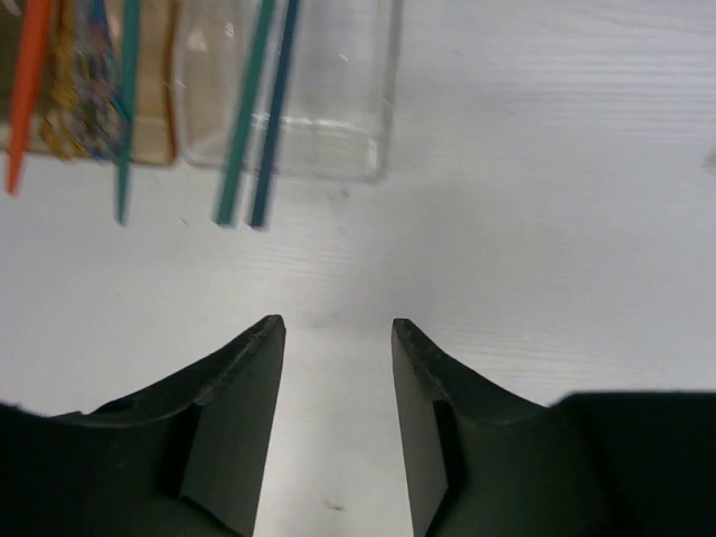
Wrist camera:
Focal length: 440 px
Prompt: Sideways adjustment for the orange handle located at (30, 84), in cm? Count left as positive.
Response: +11.7

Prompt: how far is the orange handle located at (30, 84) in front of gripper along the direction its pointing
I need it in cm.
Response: 7.6

